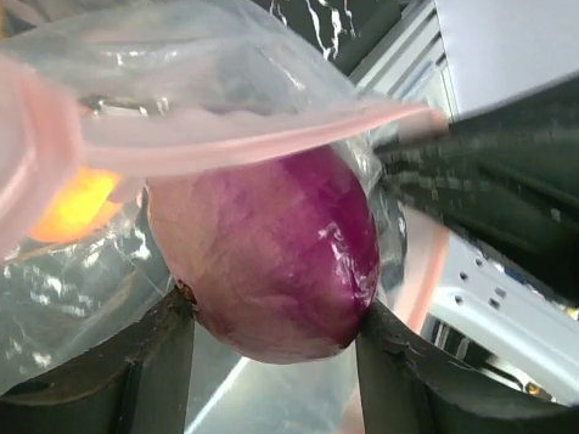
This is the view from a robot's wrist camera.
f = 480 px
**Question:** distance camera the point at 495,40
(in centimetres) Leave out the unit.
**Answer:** 56

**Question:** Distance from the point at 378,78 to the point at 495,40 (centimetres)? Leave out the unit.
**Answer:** 15

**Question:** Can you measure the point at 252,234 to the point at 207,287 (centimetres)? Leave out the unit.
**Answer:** 2

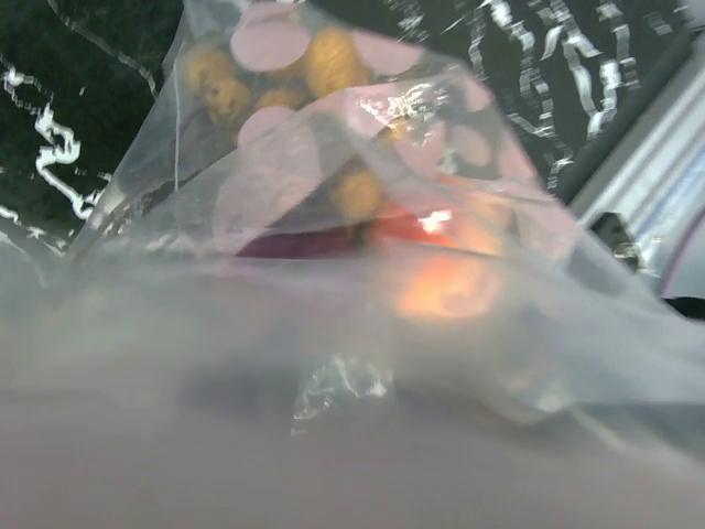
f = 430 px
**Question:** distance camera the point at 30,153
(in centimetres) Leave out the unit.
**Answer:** 19

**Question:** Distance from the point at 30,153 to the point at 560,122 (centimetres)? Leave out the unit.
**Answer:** 32

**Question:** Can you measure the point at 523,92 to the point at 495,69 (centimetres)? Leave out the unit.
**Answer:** 3

